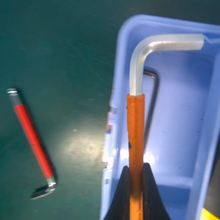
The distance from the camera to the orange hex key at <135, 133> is 8 centimeters.
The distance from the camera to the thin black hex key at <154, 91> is 19 centimeters.
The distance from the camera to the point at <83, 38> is 20 centimeters.
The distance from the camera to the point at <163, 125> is 19 centimeters.
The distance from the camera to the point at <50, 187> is 26 centimeters.
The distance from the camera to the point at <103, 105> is 21 centimeters.
